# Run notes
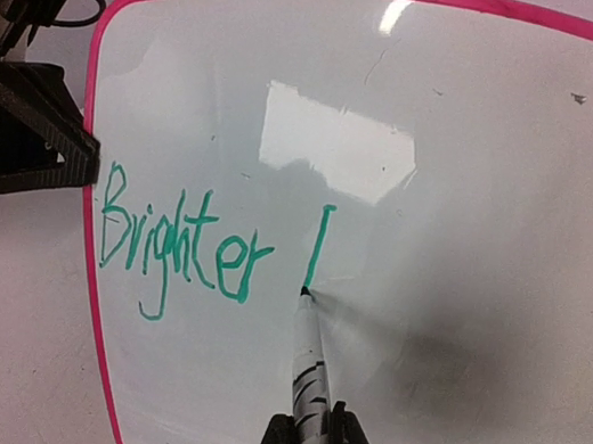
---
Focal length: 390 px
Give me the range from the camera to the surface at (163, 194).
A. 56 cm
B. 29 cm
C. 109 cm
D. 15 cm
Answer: D
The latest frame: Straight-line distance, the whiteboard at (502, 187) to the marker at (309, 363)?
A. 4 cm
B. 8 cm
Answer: B
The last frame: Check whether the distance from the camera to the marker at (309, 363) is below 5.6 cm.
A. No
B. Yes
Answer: A
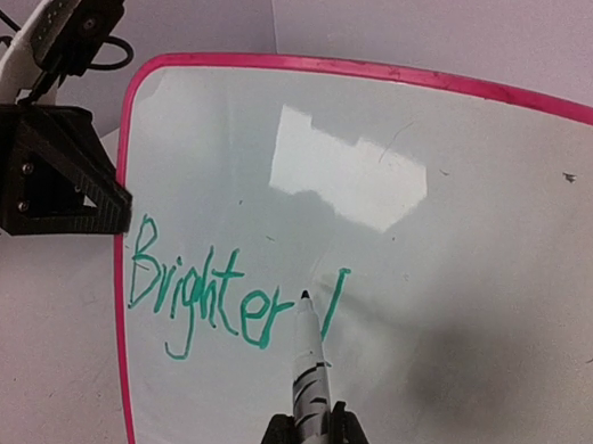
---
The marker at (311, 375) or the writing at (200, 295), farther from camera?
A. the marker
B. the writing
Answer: B
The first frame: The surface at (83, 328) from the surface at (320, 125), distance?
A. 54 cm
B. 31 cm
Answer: B
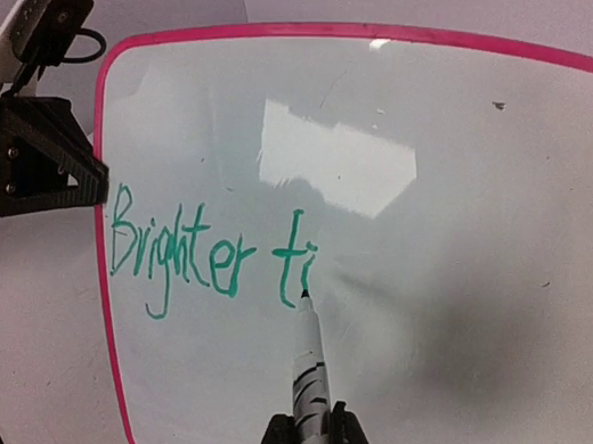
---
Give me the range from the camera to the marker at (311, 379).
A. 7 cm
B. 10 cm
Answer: B
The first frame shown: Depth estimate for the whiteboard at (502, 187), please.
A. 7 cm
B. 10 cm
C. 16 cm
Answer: B
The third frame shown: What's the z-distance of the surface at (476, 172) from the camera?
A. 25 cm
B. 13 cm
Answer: B
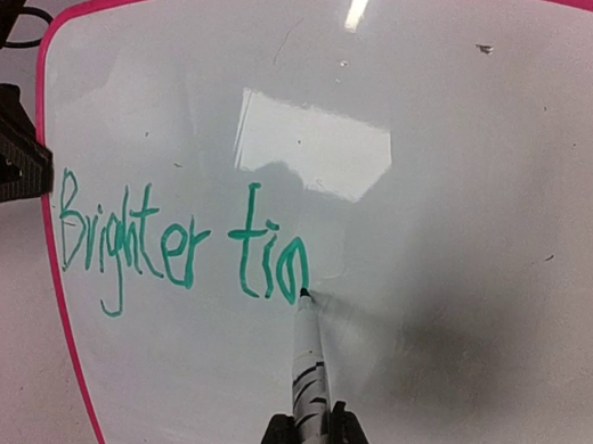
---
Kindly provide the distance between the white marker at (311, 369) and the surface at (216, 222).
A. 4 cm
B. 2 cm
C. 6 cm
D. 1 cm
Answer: C
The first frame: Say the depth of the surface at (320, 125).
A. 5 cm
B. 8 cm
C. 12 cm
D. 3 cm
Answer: C
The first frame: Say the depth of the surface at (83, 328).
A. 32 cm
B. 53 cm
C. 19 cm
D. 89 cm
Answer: A
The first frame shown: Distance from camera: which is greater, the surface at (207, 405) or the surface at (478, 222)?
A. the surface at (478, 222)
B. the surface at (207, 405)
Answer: B
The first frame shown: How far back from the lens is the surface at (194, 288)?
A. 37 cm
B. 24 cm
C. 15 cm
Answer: C
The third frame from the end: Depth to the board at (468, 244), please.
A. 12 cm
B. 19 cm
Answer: A
